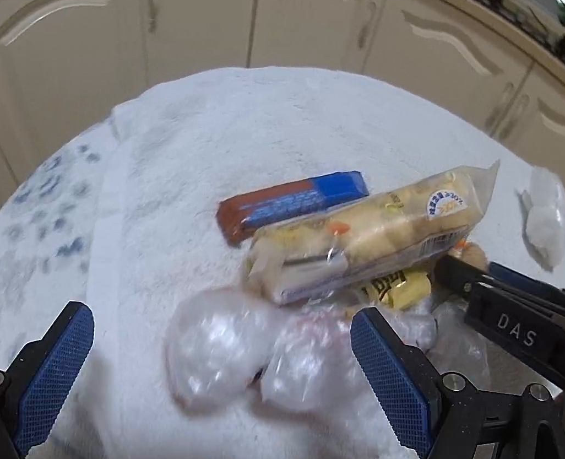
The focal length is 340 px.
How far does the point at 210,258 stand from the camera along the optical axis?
20.4 centimetres

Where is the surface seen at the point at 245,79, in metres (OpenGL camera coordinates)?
(-0.032, 0.144, -0.310)

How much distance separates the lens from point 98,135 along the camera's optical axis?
0.249 metres

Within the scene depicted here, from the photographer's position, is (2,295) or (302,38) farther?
(302,38)

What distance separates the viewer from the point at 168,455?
13.3cm

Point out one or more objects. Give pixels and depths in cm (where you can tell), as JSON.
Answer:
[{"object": "clear crumpled bag", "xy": [213, 356]}, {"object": "table", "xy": [275, 122], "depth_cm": 28.6}]

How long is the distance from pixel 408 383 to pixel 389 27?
938 mm

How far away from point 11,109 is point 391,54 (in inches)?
36.80

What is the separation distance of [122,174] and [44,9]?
0.530 meters

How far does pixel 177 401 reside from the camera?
0.490 feet

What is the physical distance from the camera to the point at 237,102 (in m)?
0.289

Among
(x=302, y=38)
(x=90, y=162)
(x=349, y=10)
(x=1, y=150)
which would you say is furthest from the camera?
(x=302, y=38)

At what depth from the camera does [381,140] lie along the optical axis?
304 mm

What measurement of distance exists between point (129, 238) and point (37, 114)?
61.4cm

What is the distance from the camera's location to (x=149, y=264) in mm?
193

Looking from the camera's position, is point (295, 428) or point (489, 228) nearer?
point (295, 428)

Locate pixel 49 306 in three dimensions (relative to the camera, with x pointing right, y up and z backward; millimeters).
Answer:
(-132, -47, -165)

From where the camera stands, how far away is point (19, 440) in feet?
0.160
